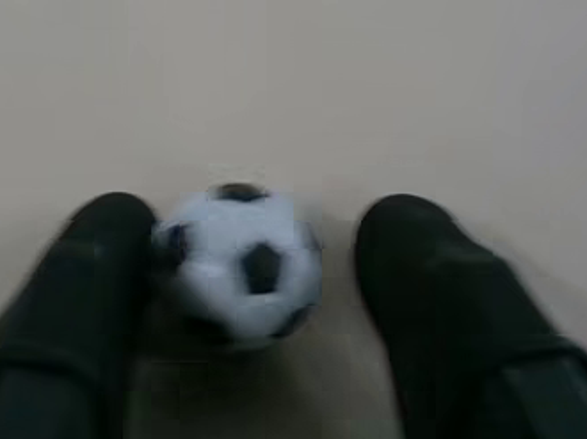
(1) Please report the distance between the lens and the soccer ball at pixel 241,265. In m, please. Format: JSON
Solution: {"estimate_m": 0.083}
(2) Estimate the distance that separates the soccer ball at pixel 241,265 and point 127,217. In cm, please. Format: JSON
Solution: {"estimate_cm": 1.8}
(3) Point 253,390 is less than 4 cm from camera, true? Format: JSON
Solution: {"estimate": false}
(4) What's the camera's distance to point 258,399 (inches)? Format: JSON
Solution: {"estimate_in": 3.5}
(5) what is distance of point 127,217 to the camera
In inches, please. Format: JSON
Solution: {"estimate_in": 3.6}
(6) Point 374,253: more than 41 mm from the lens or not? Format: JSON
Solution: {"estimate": true}
